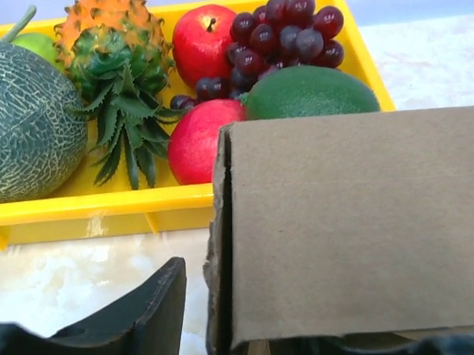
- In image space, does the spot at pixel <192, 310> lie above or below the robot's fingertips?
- The spot at pixel <192, 310> appears below the robot's fingertips in the image.
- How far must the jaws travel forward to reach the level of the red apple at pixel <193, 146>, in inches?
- Around 4.4 in forward.
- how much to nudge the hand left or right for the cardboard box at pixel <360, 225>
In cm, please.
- That's 2.6 cm right.
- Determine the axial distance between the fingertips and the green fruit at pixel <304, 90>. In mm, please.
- Approx. 107 mm.
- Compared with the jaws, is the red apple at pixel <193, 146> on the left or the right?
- For the red apple at pixel <193, 146>, it's left.
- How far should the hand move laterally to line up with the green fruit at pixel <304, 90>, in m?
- 0.046 m right or so.
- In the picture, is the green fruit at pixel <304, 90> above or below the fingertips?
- The green fruit at pixel <304, 90> appears above the fingertips in the picture.
